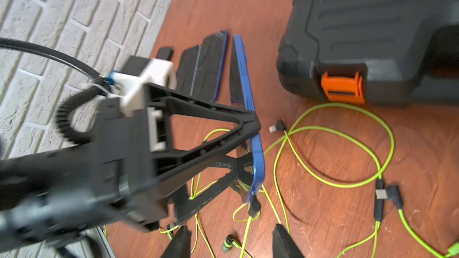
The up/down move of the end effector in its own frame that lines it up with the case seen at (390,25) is 0.08 metres up.
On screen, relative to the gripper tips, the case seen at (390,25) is higher.
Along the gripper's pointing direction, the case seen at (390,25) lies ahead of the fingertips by 0.12 metres.
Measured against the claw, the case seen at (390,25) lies right.
